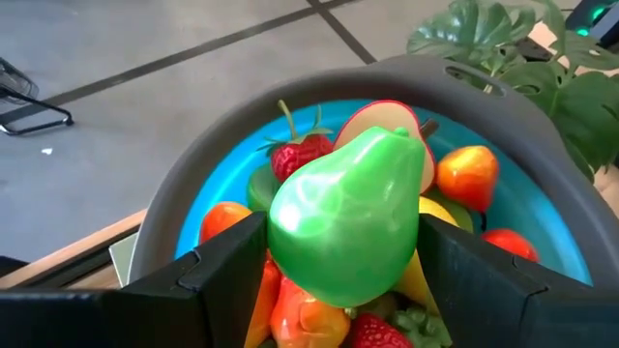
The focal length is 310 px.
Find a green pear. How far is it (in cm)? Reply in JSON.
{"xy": [342, 213], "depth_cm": 8.7}
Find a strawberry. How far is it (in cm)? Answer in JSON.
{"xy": [372, 333], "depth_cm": 11.7}
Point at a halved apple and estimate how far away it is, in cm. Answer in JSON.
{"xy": [388, 114], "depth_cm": 16.1}
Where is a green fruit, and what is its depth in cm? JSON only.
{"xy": [263, 187], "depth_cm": 15.5}
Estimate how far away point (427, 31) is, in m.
0.251
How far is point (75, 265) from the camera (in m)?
0.325
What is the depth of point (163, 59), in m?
1.672
